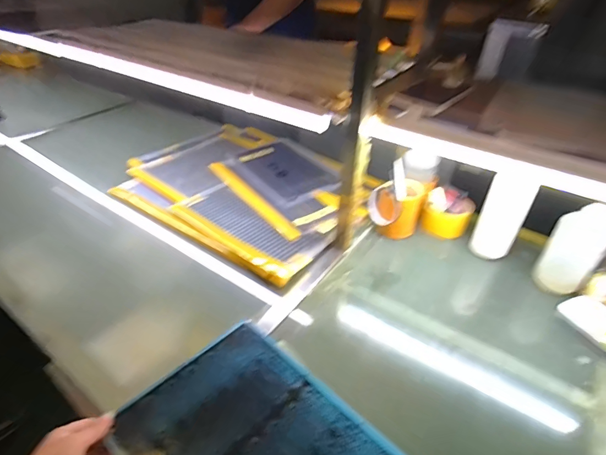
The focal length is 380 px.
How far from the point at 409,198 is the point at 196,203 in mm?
481

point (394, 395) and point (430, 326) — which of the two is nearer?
point (394, 395)

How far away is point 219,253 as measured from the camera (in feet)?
2.50

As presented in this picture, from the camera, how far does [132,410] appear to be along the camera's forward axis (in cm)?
50.6

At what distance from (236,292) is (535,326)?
1.917 feet

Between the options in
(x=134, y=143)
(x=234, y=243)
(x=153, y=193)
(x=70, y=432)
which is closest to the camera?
(x=70, y=432)

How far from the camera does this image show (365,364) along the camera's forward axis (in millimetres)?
606

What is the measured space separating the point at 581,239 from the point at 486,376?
296 mm

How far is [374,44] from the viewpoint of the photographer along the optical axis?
0.56m

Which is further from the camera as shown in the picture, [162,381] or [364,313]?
[364,313]

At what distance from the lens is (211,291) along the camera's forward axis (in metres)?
0.70

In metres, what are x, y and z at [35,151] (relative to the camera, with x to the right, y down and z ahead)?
(-0.860, -0.244, 1.173)

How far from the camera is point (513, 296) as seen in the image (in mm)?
799

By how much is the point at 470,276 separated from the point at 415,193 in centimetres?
21.2

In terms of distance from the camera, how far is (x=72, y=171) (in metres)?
1.25

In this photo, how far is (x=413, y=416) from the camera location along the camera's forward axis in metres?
0.57

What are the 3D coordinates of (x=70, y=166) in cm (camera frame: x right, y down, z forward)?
(-79.0, -20.7, 124.8)

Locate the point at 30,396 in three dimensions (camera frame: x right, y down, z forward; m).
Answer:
(-0.873, 0.540, 1.169)

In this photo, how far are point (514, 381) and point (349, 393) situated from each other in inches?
9.47

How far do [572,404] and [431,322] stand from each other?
0.21 metres

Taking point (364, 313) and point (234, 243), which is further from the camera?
point (234, 243)

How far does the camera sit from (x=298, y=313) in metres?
0.67

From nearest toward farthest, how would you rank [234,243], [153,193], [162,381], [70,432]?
[70,432] → [162,381] → [234,243] → [153,193]
